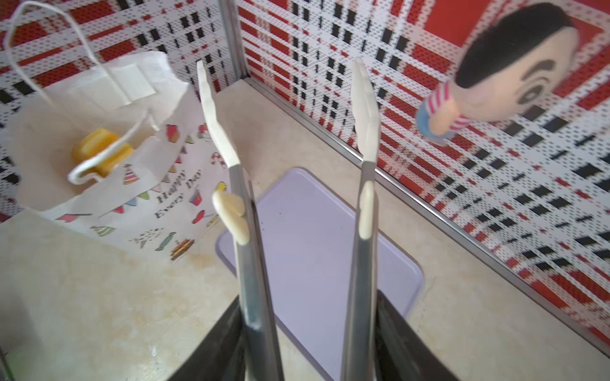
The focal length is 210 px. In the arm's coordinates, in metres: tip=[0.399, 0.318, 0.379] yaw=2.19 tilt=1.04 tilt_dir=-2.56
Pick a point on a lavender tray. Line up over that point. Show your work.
Lavender tray: at (308, 221)
Spot straight below the gripper: (292, 330)
Offset right in the picture ≈ 0.027 m
Offset up in the picture ≈ 0.198 m
Picture right, in the arm's axes = (cos(yaw), sin(yaw)) = (cos(2.19), sin(2.19)) = (-0.580, 0.814)
Picture up, in the arm's axes = (-sin(yaw), cos(yaw)) = (-0.814, -0.580)
Move = offset right × picture right + offset up × picture up = 0.027 × (-0.580, 0.814) + 0.198 × (-0.814, -0.580) = (-0.177, -0.093) m
Goal = tip + move = (0.399, 0.318) + (-0.177, -0.093) = (0.222, 0.225) m
Distance to move = √((-0.177)² + (-0.093)²) = 0.200 m
Lined up already (within 0.02 m)? 0.200 ≥ 0.02, so no
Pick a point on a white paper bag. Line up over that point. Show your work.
White paper bag: at (147, 210)
Spot straight below the gripper: (292, 330)
Offset right in the picture ≈ -0.206 m
Offset up in the picture ≈ 0.120 m
Picture right, in the arm's axes = (cos(yaw), sin(yaw)) = (cos(2.19), sin(2.19)) = (-0.580, 0.814)
Picture up, in the arm's axes = (-sin(yaw), cos(yaw)) = (-0.814, -0.580)
Move = offset right × picture right + offset up × picture up = -0.206 × (-0.580, 0.814) + 0.120 × (-0.814, -0.580) = (0.022, -0.237) m
Goal = tip + move = (0.399, 0.318) + (0.022, -0.237) = (0.421, 0.081) m
Distance to move = √(0.022² + (-0.237)²) = 0.238 m
Lined up already (within 0.02 m)? 0.238 ≥ 0.02, so no
